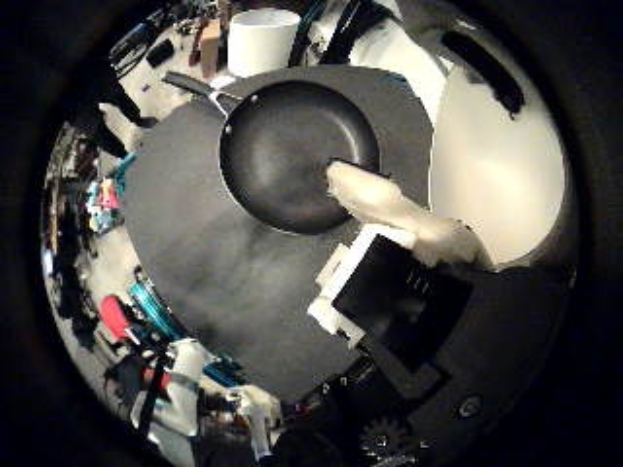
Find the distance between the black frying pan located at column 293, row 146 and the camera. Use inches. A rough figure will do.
10
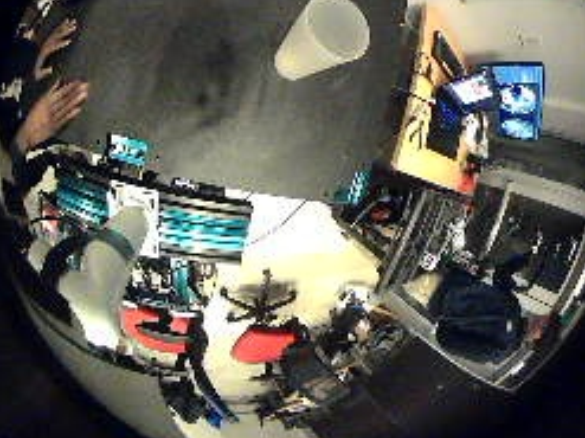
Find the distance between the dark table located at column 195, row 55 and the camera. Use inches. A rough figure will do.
8
